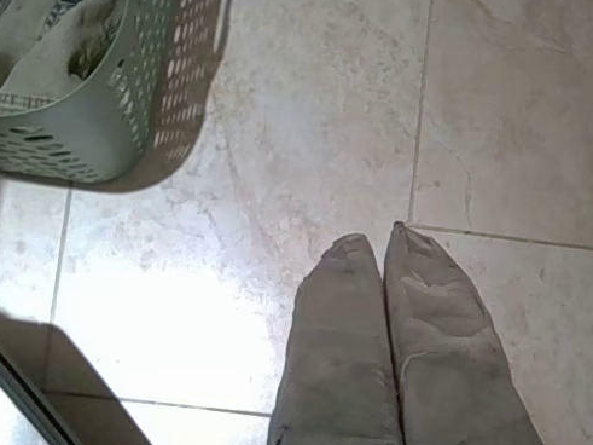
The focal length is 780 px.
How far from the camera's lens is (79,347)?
74.0cm

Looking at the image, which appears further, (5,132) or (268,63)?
(268,63)

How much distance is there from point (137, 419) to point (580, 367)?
0.441 meters

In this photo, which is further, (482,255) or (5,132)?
(482,255)

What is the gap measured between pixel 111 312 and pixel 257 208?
0.174 meters

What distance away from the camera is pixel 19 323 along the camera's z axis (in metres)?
0.740

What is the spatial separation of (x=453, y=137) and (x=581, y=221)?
0.517 feet

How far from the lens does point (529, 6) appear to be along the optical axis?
82.7 cm

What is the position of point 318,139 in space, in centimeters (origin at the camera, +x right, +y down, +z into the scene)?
(2.2, -8.2, 79.1)

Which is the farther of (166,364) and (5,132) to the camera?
(166,364)

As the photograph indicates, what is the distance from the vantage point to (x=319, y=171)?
30.95 inches

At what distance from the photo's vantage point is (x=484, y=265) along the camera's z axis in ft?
2.562

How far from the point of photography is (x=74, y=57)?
643 mm

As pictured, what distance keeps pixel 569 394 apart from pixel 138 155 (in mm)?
488

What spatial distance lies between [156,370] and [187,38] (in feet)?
1.087

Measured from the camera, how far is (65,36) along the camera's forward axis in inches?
25.20

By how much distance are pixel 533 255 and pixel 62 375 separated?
47.8 centimetres

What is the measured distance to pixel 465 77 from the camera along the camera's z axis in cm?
81.1

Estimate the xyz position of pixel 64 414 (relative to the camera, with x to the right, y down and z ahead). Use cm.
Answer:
(-21.9, 18.1, 72.8)

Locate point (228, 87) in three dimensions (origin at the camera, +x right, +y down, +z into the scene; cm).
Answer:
(-6.7, -13.3, 79.4)

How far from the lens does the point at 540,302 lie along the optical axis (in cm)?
77.6
